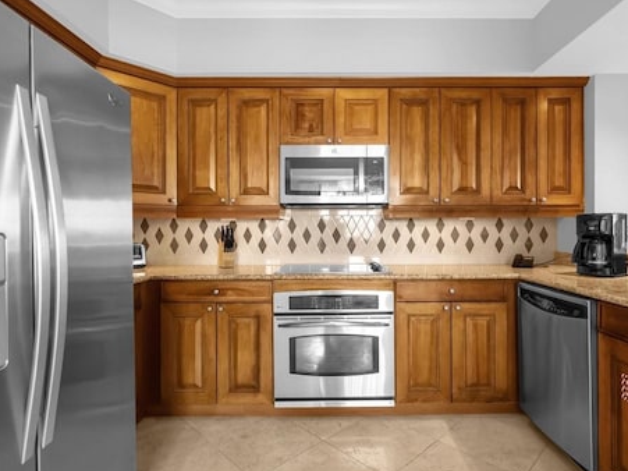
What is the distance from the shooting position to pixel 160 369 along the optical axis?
8.60 ft

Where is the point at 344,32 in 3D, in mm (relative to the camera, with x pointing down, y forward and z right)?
(-1419, 2723, 219)

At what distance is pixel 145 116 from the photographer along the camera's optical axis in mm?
2699

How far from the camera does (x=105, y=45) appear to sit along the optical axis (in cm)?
254

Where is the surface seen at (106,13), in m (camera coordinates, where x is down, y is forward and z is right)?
(-1.41, 2.53, -1.31)

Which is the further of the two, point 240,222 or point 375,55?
point 240,222

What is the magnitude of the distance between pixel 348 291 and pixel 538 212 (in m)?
1.53

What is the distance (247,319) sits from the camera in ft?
8.46

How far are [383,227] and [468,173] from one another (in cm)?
77

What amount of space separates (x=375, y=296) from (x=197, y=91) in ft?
6.24

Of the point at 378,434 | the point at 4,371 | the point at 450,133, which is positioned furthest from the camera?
the point at 450,133

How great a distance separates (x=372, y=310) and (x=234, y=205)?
1.22 m

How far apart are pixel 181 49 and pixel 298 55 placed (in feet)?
2.70

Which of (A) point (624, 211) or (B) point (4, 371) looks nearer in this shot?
(B) point (4, 371)

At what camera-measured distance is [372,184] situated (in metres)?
2.77

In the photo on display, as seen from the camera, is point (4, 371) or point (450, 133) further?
point (450, 133)

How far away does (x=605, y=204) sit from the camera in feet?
8.85

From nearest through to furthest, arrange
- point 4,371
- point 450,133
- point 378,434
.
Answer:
1. point 4,371
2. point 378,434
3. point 450,133

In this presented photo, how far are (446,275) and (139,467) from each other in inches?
79.4

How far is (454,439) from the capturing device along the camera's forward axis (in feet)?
7.45

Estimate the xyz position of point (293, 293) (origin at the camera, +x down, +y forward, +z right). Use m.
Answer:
(0.37, 2.56, -0.13)

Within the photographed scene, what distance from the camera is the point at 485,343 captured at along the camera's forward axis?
2511 mm

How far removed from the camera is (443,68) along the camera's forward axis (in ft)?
8.91
